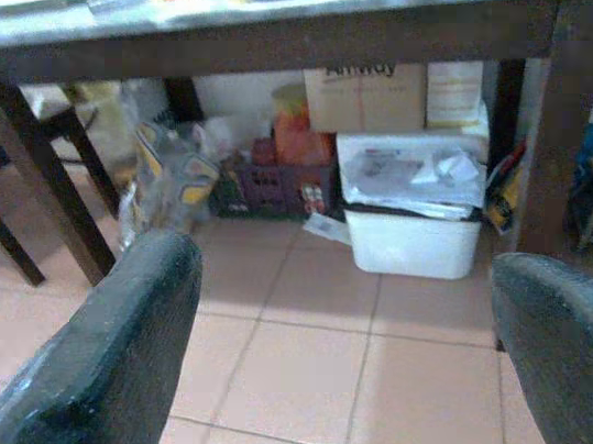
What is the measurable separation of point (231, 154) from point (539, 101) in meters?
0.943

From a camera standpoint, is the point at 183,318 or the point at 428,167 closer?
the point at 183,318

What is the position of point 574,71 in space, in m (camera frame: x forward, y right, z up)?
(0.551, 0.355, 0.192)

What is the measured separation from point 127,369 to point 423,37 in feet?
2.024

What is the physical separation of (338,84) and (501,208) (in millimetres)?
512

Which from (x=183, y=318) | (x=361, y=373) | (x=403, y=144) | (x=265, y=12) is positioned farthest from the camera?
(x=403, y=144)

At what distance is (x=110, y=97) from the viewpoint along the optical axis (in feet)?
4.483

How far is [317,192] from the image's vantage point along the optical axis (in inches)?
52.30

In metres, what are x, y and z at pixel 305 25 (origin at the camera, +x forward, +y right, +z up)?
(0.625, 0.013, 0.273)

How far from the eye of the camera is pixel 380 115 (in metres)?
1.140

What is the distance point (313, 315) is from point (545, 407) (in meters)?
1.023

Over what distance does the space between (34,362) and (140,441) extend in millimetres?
21

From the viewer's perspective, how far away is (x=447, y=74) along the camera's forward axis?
104.3cm

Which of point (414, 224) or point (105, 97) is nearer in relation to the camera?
point (414, 224)

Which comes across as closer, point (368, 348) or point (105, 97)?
point (368, 348)

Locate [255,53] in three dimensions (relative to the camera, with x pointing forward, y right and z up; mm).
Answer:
(673, -59, 251)

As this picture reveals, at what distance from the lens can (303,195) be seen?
135.0 centimetres

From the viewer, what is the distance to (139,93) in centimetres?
133.5

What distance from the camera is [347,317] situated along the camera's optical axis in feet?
3.473

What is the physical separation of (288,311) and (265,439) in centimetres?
32.1

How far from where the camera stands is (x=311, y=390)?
3.033 feet

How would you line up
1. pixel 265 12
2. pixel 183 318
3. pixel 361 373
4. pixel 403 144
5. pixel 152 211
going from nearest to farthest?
pixel 183 318 → pixel 265 12 → pixel 361 373 → pixel 403 144 → pixel 152 211

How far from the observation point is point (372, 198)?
39.02 inches
